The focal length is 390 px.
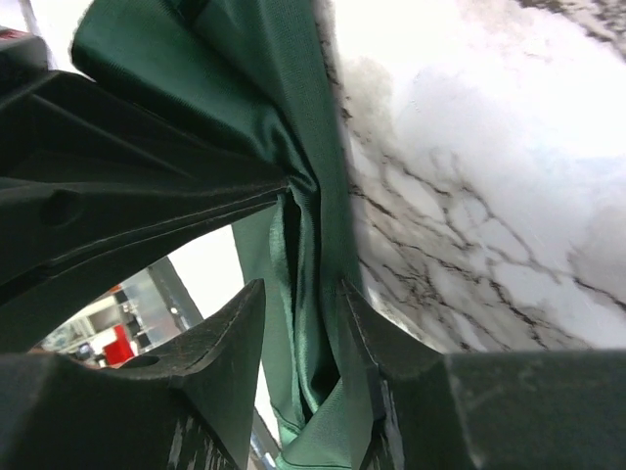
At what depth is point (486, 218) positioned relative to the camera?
4.00 inches

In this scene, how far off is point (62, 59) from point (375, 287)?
19.93 inches

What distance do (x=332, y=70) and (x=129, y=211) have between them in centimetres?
7.6

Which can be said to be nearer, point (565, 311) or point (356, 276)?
point (565, 311)

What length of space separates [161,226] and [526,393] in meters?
0.10

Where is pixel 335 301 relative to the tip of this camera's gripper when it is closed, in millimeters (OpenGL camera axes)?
(14, -6, -2)

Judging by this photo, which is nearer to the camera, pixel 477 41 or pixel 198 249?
pixel 477 41

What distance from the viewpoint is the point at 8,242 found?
0.07 meters

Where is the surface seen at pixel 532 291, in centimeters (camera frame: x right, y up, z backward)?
(5.6, -1.4, -9.9)

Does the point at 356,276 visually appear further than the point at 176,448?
Yes

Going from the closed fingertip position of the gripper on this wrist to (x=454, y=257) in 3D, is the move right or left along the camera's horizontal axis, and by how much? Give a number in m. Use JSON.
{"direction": "right", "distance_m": 0.048}

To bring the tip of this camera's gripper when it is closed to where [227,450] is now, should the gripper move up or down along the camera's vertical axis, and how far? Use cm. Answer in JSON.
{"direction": "down", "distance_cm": 2.8}

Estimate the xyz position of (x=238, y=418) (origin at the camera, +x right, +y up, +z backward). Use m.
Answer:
(-0.020, -0.046, -0.096)

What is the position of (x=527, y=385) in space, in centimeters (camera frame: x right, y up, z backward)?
(1.8, -1.2, -3.2)

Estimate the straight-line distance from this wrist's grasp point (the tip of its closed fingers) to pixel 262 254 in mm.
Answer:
33

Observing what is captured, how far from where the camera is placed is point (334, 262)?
0.15 m

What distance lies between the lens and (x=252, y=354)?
116 mm

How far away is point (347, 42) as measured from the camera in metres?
0.12

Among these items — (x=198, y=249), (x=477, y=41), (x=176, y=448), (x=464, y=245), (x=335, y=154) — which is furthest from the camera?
(x=198, y=249)

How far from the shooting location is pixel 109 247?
0.10 meters

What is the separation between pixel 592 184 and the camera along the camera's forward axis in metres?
0.08

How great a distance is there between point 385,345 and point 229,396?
3.7 cm

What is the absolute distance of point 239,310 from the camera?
0.11 m

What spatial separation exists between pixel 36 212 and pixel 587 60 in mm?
112

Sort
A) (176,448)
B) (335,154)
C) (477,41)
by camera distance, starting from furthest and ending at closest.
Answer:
(335,154) → (477,41) → (176,448)

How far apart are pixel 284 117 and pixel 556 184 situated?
0.279 feet

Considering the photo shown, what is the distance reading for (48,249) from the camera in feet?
0.27
